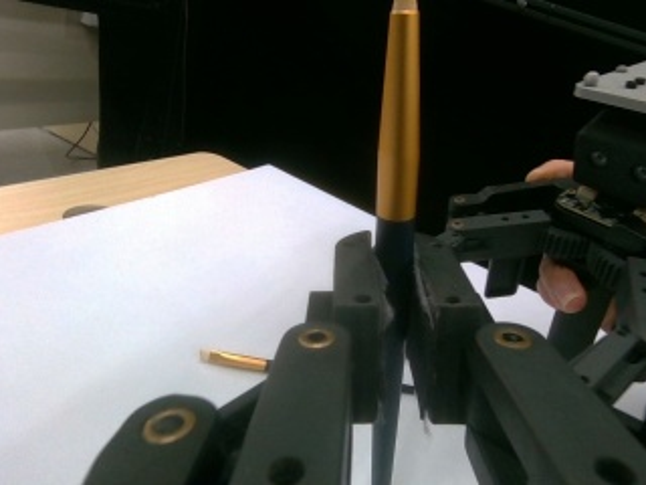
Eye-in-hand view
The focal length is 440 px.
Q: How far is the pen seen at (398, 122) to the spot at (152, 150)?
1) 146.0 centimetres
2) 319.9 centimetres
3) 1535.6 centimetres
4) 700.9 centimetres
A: 1
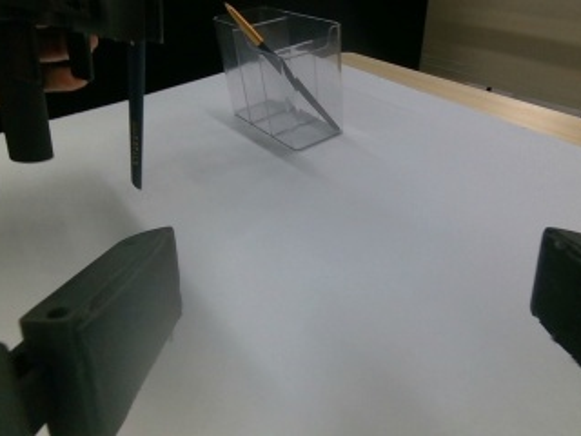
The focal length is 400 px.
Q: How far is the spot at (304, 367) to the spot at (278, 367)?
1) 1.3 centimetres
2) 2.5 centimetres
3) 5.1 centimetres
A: 1
